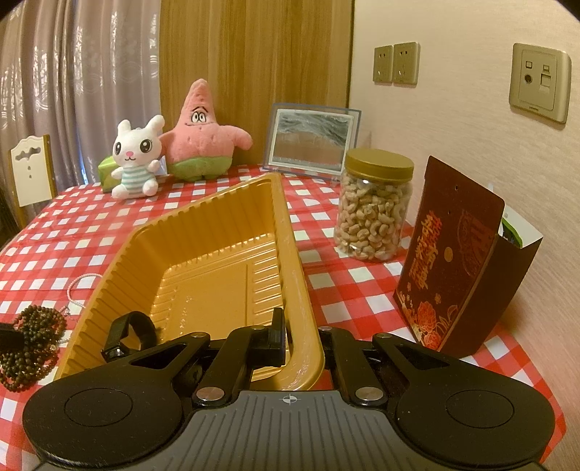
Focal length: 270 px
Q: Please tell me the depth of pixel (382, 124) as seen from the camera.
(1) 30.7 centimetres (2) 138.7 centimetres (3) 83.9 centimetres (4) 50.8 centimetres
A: 4
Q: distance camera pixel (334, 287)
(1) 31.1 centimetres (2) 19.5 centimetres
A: 1
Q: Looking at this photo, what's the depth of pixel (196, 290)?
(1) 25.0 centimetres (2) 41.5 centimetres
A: 1
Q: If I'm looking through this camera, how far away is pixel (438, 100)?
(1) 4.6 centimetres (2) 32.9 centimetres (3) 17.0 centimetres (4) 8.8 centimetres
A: 2
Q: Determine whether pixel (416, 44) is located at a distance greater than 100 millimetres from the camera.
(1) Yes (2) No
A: 1
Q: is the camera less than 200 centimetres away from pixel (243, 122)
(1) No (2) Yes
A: 2
